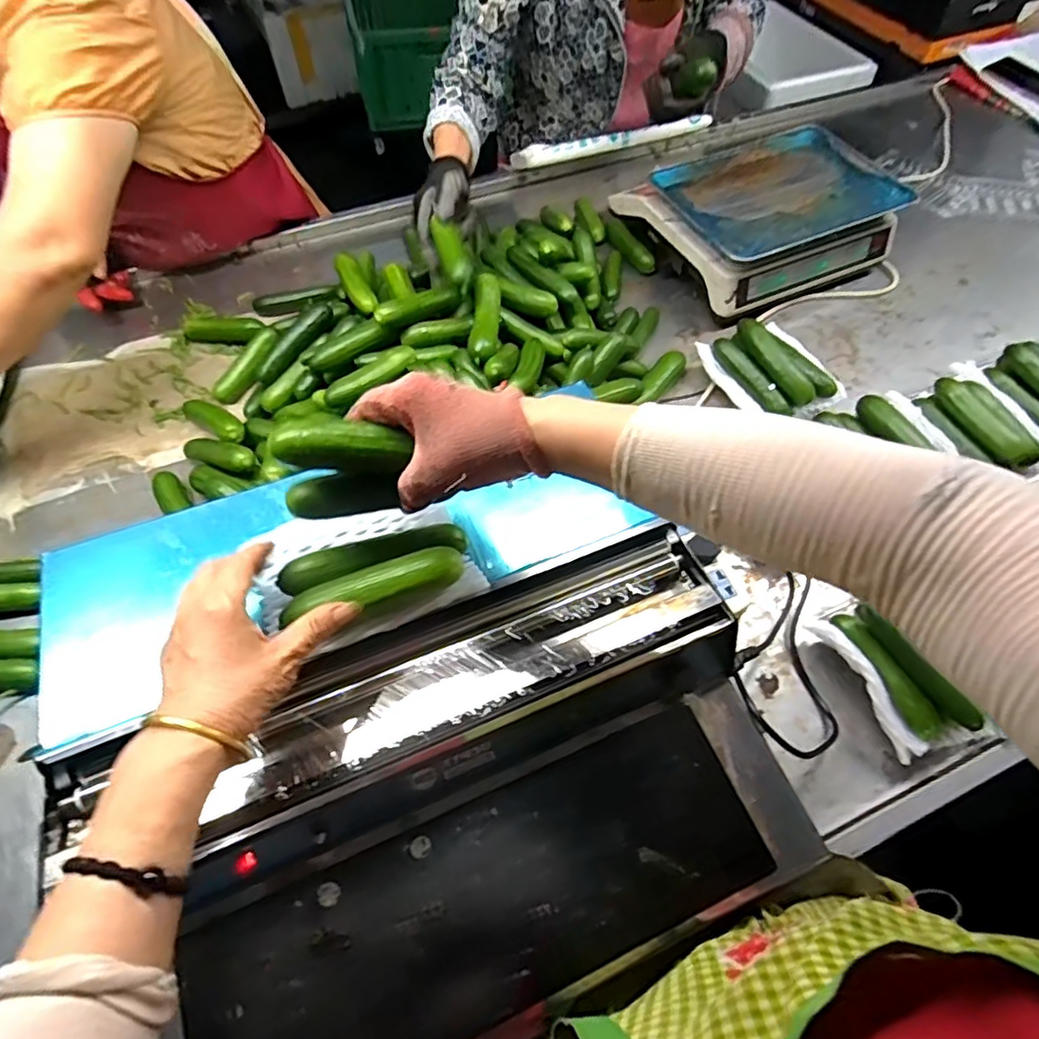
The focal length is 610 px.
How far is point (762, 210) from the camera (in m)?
0.90
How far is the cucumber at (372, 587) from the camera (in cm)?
42.9
